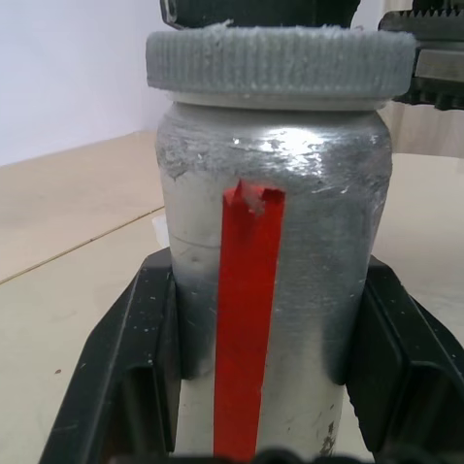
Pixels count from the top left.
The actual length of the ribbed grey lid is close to 1.7 inches.
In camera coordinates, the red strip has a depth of 2.5 inches.
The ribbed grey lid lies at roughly 2.2 inches from the camera.
